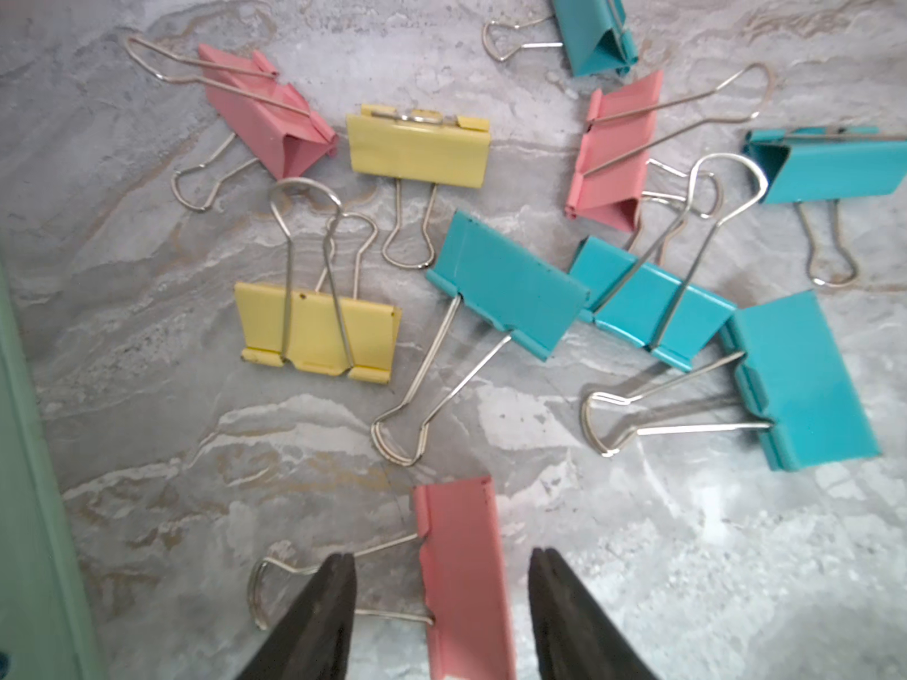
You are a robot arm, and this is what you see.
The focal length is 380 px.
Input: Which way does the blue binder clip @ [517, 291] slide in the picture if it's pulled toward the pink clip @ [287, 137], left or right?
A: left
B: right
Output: A
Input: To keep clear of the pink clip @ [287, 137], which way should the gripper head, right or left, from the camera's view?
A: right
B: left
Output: A
